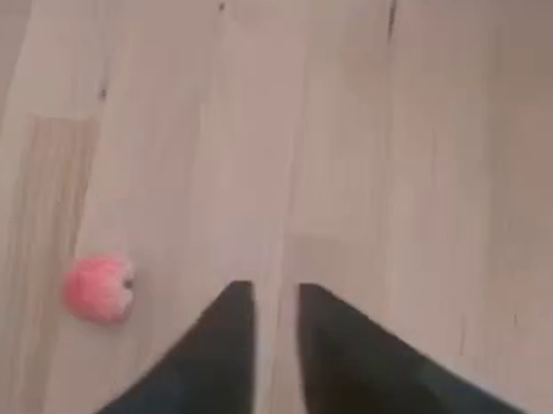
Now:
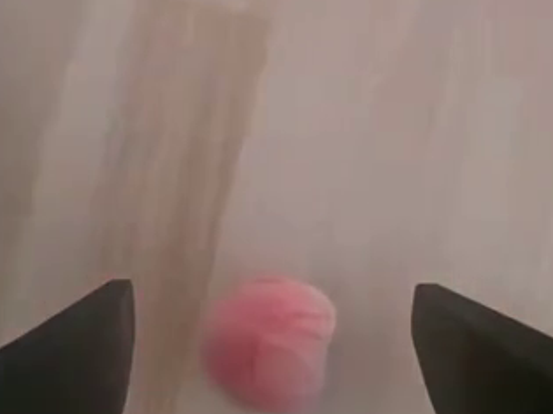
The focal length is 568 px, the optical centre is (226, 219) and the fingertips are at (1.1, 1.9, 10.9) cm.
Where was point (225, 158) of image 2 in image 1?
[78, 197]
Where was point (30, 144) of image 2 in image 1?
out of view
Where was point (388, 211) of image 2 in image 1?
[170, 214]
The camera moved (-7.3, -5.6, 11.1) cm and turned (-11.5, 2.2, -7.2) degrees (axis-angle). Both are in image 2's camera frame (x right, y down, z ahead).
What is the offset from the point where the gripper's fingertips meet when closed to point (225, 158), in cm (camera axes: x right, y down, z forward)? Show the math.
Same point in image 1: (78, 197)
Lens distortion: small
Without the rotation = (78, 197) rotated by (11.5, -2.2, 7.2) degrees = (61, 59)
Disparity in x = 61 - 225 = -164 px
Pixels from centre = 61 - 226 = -165 px
Depth = (focal length × move right - pixels from centre × move ahead) / disparity = (568 × (-7.3) - (-165) × 11.1) / (-164) = (-4146.4 - (-1831.5)) / (-164) = -2314.9 / (-164) = 14.1 cm
Right of the camera = (x - centre x) × depth / focal length = (225 - 226) × 14.1 / 568 = 0.0 cm
Down from the camera = (y - centre y) × depth / focal length = (158 - 219) × 14.1 / 568 = -1.5 cm
Offset = (right, down, depth) - fingertips = (0.0, -1.5, 14.1) - (1.1, 1.9, 10.9) = (-1.1, -3.4, 3.2) cm
Would closing now pinch that exact spot? no
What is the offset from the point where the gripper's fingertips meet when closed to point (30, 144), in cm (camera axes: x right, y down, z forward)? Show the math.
Same point in image 1: out of view, so can't triangulate
Estimated depth ≈ 14.1 cm
Right of the camera = (x - centre x) × depth / focal length = (30 - 226) × 14.1 / 568 = -4.9 cm
Down from the camera = (y - centre y) × depth / focal length = (144 - 219) × 14.1 / 568 = -1.9 cm
Offset = (right, down, depth) - fingertips = (-4.9, -1.9, 14.1) - (1.1, 1.9, 10.9) = (-6.0, -3.8, 3.2) cm
Would closing now pinch that exact spot? no
